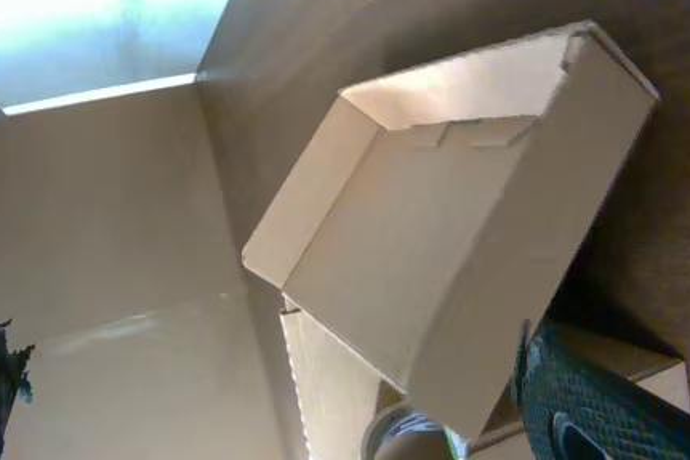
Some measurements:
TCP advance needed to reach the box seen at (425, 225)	15 centimeters
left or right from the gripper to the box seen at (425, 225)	right
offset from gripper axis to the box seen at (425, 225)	right: 7 centimeters / down: 6 centimeters
